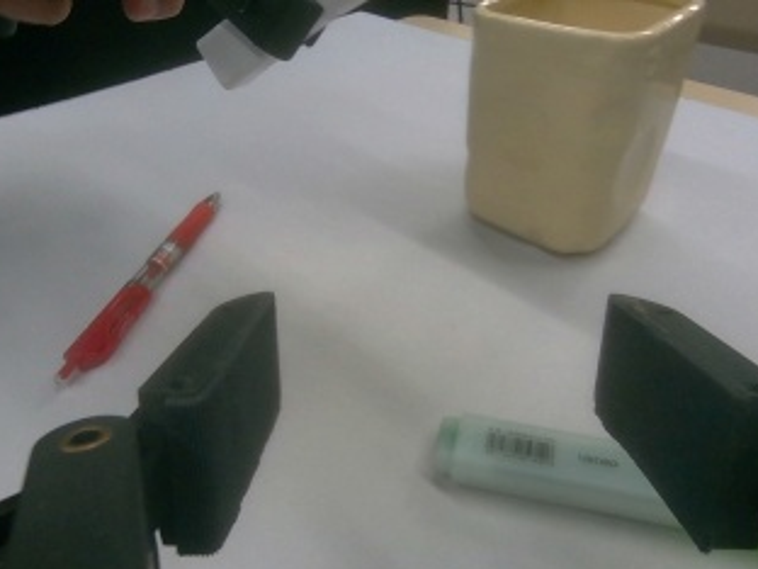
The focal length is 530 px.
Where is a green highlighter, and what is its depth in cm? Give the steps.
Location: (545, 468)
Edge pixels: (555, 503), (570, 434)
Apparent span = sqrt((570 - 555)^2 + (503 - 434)^2) = 71 px
True span: about 2.3 cm
Distance from the camera = focal length * true span / apparent span = 530 * 2.3 / 71 = 17.2 cm
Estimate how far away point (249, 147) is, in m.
0.385
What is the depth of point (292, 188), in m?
0.340
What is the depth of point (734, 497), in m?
0.067
